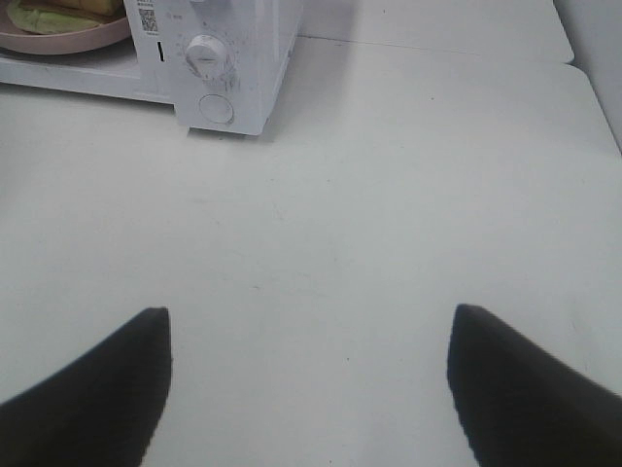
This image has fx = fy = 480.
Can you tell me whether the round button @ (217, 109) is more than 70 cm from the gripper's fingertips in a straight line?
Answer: No
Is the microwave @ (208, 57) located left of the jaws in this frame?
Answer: Yes
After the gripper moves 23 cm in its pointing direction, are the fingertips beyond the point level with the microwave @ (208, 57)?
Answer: No
